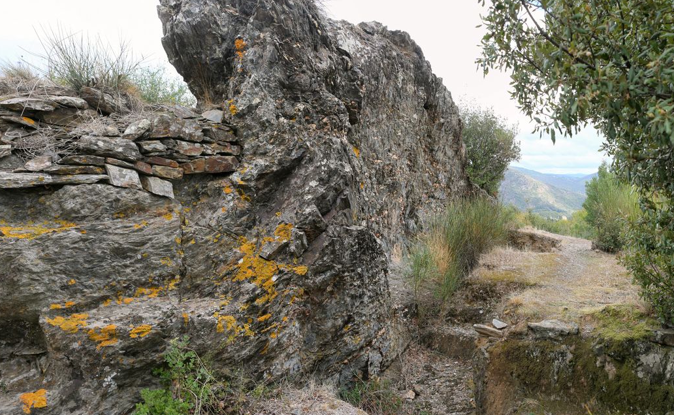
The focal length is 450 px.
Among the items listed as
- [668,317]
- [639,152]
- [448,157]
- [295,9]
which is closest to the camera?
[639,152]

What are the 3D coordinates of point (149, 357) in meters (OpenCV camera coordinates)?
(-1.62, 1.28, 3.84)

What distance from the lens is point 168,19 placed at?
18.2 ft

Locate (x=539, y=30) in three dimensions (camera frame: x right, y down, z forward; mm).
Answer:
(1382, -1221, 3131)

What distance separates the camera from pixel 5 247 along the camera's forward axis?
3.59 m

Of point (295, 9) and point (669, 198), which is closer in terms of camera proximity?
point (669, 198)

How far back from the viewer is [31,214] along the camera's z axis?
383 cm

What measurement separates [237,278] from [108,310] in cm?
121

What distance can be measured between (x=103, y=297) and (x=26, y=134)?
1.81m

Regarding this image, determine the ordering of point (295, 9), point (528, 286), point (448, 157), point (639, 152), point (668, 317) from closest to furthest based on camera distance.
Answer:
point (639, 152)
point (668, 317)
point (295, 9)
point (528, 286)
point (448, 157)

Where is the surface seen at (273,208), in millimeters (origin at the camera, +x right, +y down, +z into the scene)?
(-721, -2, 4994)

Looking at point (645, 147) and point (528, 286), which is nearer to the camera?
point (645, 147)

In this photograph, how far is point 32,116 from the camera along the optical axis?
4.31 m

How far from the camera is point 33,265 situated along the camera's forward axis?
3654mm

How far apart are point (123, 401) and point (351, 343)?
2.49 meters

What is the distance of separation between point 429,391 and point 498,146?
8.90m

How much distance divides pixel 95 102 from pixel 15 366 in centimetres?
273

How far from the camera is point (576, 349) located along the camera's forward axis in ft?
15.8

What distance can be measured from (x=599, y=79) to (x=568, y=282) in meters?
5.24

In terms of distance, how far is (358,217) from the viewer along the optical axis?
6002 millimetres

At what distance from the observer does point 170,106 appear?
5119 millimetres

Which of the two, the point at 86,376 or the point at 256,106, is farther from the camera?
the point at 256,106

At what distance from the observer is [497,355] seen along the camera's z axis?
17.4ft
